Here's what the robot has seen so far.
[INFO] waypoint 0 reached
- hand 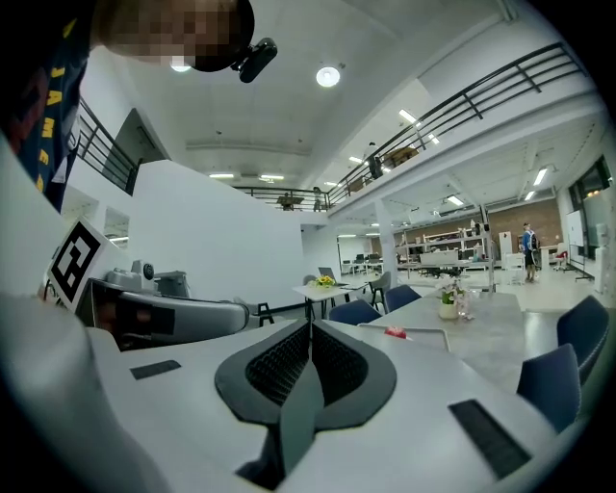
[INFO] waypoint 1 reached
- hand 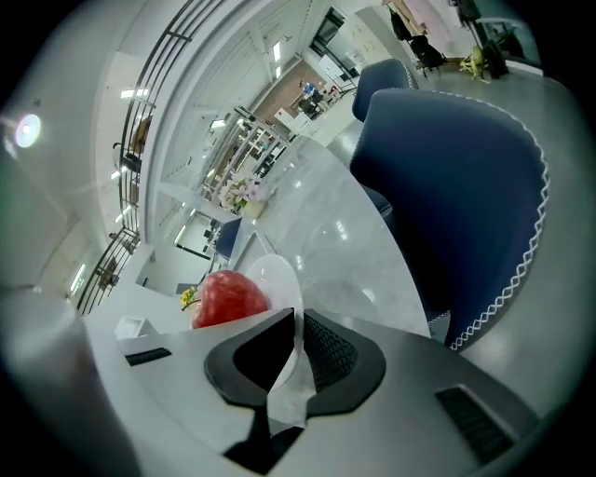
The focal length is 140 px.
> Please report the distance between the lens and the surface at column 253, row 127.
6 ft
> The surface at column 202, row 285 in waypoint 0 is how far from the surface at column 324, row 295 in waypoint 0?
7 ft
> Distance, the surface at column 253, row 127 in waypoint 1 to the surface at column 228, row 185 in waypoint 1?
7 ft
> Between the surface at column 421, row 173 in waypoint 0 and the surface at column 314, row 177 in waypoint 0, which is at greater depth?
the surface at column 314, row 177 in waypoint 0
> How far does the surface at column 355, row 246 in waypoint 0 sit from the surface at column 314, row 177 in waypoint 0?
13 ft
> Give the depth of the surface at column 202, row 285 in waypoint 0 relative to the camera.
7 ft
